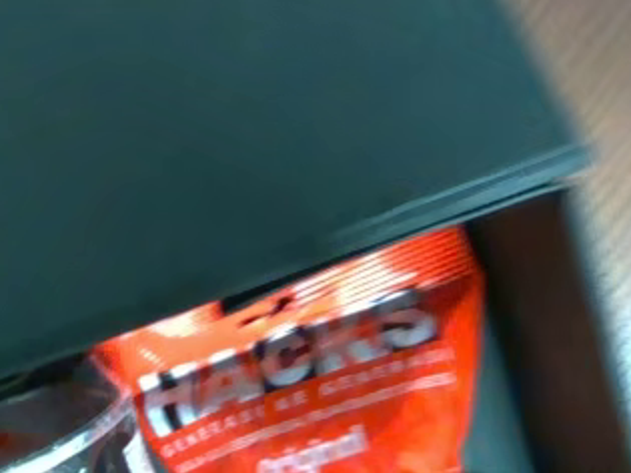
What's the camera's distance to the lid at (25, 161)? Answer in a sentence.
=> The lid at (25, 161) sits 13.0 centimetres from the camera.
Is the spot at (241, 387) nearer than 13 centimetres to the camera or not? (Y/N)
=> N
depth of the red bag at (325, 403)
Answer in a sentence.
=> The depth of the red bag at (325, 403) is 18.0 centimetres.
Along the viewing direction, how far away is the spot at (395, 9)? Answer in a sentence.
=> Relative to the camera, the spot at (395, 9) sits at a depth of 13.2 centimetres.
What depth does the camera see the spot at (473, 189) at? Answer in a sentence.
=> Along the camera's viewing axis, the spot at (473, 189) is 13.0 centimetres out.
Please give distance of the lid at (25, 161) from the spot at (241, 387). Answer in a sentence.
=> The distance of the lid at (25, 161) from the spot at (241, 387) is about 8.9 centimetres.
